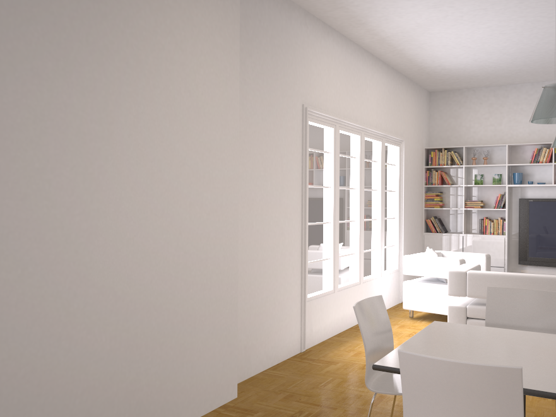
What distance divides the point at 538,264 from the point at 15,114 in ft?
27.5

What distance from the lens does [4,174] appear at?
8.68 feet

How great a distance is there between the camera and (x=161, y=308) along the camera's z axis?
362cm

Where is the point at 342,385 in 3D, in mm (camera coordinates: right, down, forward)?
(539, 1480, 4696)

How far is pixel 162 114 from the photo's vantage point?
3.60 m

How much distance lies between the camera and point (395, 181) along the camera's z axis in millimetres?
8454

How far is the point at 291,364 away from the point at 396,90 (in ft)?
15.4

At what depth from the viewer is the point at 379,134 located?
25.0 ft

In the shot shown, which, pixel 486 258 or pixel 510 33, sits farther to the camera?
pixel 486 258

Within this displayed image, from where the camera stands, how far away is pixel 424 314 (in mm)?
7688

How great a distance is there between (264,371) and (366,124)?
359 centimetres

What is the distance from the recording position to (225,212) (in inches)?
166

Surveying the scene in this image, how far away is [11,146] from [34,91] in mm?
308

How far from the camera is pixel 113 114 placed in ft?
10.6

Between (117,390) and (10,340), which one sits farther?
(117,390)

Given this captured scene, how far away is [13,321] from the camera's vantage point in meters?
2.70

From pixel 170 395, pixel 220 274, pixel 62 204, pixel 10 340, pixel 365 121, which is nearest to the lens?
pixel 10 340

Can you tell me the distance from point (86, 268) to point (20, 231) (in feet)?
1.51

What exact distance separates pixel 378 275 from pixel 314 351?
226 centimetres

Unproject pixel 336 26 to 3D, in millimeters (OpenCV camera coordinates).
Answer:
(648, -2037, 6238)

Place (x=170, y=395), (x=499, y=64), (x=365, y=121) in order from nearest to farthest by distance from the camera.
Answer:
(x=170, y=395) → (x=365, y=121) → (x=499, y=64)

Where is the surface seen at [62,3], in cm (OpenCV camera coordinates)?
(-113, -107, 292)

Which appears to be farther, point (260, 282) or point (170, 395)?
point (260, 282)
